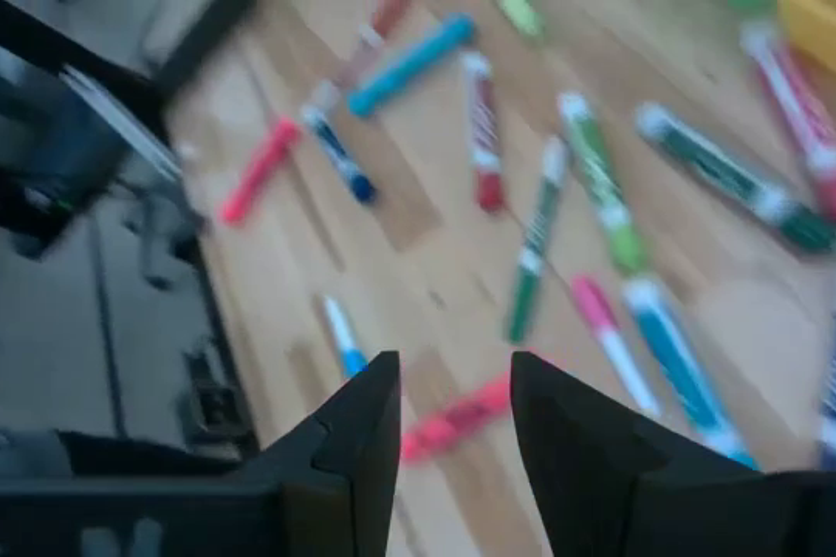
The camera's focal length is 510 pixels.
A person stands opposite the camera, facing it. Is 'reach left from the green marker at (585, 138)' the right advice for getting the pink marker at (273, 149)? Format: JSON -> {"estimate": "no"}
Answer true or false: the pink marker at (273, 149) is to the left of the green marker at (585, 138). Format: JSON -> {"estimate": "true"}
